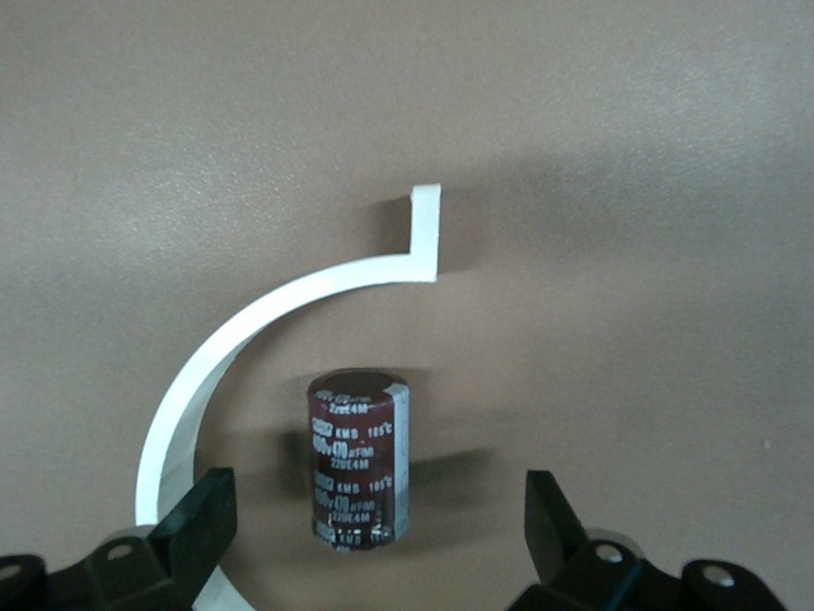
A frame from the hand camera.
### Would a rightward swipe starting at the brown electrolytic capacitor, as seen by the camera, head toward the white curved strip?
no

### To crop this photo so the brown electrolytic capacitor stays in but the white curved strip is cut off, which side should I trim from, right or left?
left

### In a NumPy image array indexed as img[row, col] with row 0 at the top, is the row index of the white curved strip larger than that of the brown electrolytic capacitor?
no

